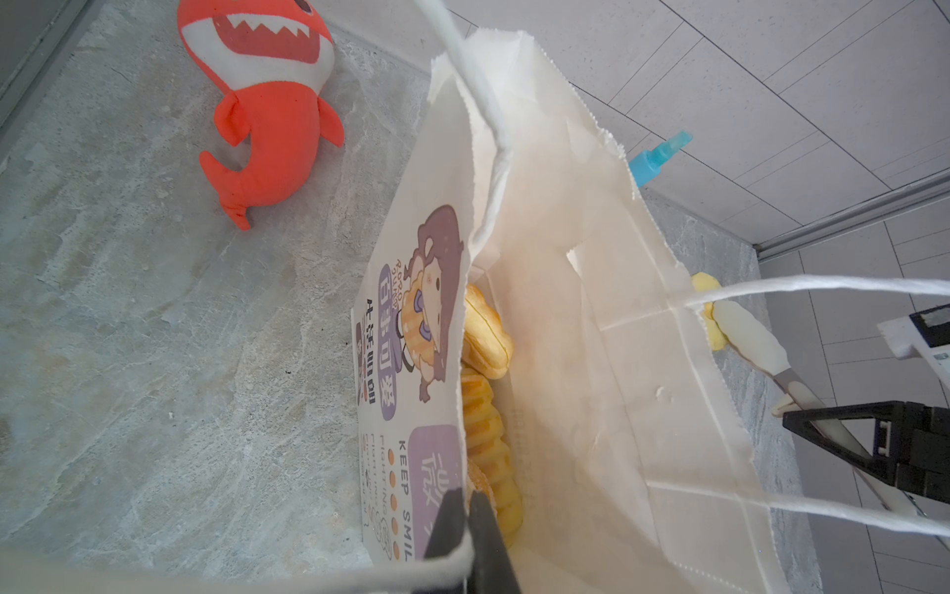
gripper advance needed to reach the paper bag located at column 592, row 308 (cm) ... 13.6
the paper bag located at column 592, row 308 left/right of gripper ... right
